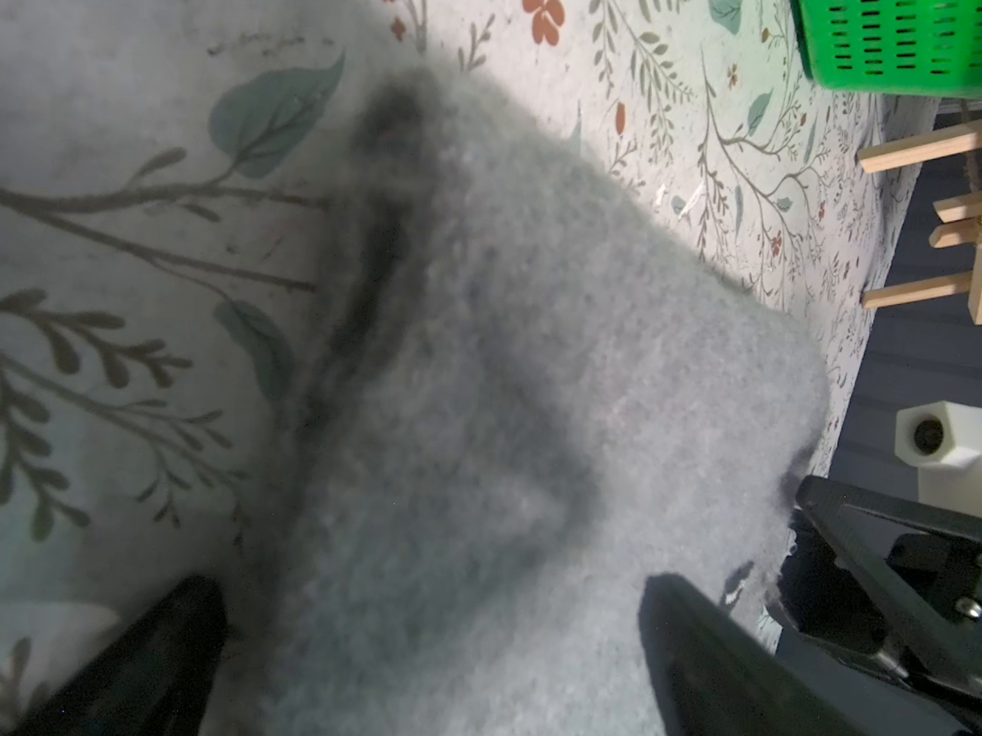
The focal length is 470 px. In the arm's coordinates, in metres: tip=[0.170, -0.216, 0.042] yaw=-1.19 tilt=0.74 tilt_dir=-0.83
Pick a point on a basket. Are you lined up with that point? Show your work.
Basket: at (938, 7)
Spot straight below the gripper: (350, 526)
Offset right in the picture ≈ 0.249 m
Offset up in the picture ≈ 0.148 m
Picture right, in the arm's axes = (cos(yaw), sin(yaw)) = (cos(-1.19), sin(-1.19)) = (0.372, -0.928)
Picture up, in the arm's axes = (-sin(yaw), cos(yaw)) = (0.928, 0.372)
Move = offset right × picture right + offset up × picture up = 0.249 × (0.372, -0.928) + 0.148 × (0.928, 0.372) = (0.230, -0.176) m
Goal = tip + move = (0.170, -0.216) + (0.230, -0.176) = (0.400, -0.392) m
Length of the move = √(0.230² + (-0.176)²) = 0.290 m
Lined up (within 0.02 m)? 0.290 ≥ 0.02, so no
